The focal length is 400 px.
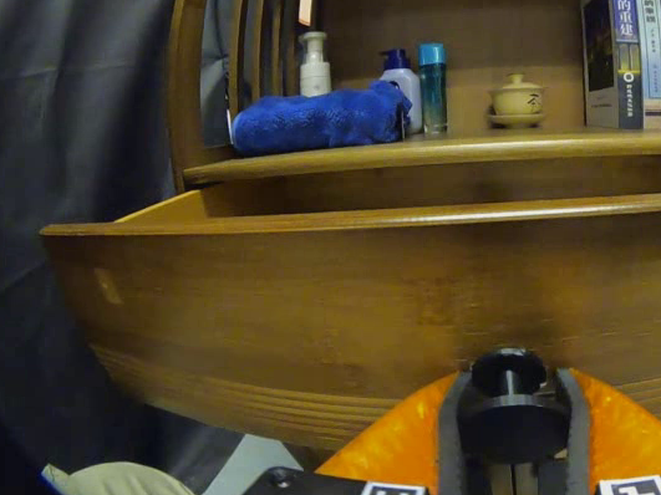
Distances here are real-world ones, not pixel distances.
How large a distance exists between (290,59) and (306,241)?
509 millimetres

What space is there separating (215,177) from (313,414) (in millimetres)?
243

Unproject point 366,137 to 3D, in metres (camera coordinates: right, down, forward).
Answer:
(0.030, -0.118, 0.370)

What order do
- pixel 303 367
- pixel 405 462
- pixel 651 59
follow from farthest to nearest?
1. pixel 651 59
2. pixel 303 367
3. pixel 405 462

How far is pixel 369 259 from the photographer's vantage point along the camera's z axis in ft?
0.438

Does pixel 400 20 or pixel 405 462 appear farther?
pixel 400 20

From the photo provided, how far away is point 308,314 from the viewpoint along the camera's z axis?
15.2 cm

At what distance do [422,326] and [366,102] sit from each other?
0.993 ft

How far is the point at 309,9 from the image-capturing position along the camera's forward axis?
558 millimetres

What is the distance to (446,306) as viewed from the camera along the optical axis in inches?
5.16

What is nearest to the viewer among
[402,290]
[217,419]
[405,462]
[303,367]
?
[405,462]

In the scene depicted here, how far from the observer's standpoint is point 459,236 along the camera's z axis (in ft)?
0.392

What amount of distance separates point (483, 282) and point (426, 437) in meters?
0.060

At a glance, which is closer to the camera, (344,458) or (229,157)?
(344,458)

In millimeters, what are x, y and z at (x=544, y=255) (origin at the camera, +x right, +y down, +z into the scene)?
(66, 4, 112)

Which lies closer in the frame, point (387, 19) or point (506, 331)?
point (506, 331)

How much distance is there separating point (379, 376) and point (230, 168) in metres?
0.252

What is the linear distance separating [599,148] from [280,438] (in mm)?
300

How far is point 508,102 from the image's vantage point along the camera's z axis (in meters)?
0.478

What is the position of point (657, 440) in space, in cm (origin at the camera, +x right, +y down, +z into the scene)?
(7.0, 6.1, 6.3)

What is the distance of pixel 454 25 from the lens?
1.710 ft

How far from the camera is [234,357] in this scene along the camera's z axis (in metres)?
0.180

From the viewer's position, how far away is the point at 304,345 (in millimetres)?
160
